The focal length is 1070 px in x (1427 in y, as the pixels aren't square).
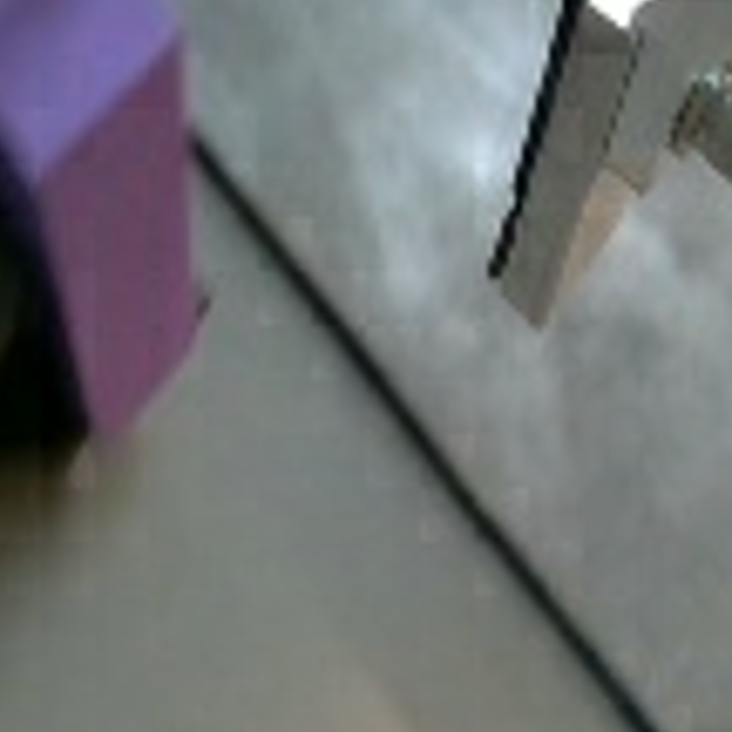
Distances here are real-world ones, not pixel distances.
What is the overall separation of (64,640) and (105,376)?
0.133 feet

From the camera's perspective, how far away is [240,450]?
31.1cm

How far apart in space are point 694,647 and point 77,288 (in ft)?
0.92

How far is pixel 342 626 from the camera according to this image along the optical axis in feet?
0.96

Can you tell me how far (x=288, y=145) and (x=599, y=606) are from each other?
17.8 centimetres

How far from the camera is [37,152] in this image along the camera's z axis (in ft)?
0.51

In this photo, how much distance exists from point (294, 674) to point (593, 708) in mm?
148

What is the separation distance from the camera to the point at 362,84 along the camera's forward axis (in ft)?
1.48

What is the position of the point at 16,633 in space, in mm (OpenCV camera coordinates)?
(-68, 39, 204)

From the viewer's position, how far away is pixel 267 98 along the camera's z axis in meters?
0.44

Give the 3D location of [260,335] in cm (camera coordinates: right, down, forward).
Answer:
(-3.7, -0.8, 37.2)

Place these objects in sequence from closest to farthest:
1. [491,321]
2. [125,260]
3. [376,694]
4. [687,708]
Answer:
[125,260], [376,694], [687,708], [491,321]

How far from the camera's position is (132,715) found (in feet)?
0.70

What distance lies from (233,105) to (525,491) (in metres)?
0.17

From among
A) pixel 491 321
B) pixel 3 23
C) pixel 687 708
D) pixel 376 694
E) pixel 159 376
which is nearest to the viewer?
pixel 3 23

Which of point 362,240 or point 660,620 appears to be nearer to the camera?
point 660,620

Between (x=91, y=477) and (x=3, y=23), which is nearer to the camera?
(x=3, y=23)

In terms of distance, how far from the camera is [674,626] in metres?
0.40

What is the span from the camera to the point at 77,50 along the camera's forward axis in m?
0.16

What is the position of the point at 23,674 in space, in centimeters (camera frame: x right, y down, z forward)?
(-6.5, 4.4, 19.9)

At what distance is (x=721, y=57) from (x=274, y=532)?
0.21 metres

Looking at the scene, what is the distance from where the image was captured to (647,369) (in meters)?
0.43

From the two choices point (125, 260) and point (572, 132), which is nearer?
point (572, 132)
